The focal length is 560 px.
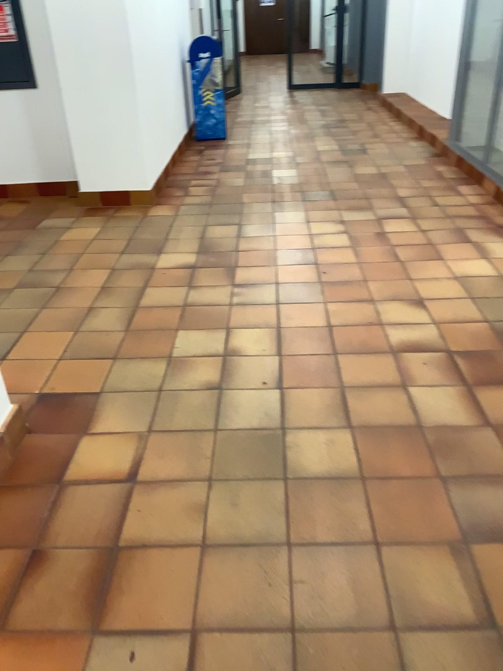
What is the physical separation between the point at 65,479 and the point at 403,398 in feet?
4.14

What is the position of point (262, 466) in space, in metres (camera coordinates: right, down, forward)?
(0.04, 0.46, 1.87)

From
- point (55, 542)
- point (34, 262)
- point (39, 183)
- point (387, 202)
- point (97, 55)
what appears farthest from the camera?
point (39, 183)

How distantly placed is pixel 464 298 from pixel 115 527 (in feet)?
6.73

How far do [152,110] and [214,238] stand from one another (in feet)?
4.20

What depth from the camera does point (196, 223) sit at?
403cm

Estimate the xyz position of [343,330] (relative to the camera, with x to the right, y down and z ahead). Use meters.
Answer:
(0.44, 0.01, 2.63)

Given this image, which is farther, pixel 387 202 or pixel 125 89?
pixel 387 202

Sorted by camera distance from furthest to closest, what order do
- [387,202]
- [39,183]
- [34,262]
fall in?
[39,183]
[387,202]
[34,262]

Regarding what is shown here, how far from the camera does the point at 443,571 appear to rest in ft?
4.92

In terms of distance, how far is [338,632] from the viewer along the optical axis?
136 centimetres

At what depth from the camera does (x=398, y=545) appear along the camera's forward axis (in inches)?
62.2

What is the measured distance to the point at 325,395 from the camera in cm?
220

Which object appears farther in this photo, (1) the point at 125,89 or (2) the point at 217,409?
(1) the point at 125,89

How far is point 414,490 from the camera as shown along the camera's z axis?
1.75 metres

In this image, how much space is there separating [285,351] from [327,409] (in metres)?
0.45

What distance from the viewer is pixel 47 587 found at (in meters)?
1.51

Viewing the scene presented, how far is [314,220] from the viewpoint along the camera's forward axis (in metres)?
3.99

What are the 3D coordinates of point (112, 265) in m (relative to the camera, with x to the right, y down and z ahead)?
(-0.85, -0.39, 3.44)

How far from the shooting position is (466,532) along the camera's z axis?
5.28 feet

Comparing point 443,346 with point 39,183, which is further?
point 39,183

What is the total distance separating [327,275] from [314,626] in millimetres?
2095

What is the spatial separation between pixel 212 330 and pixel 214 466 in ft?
3.06
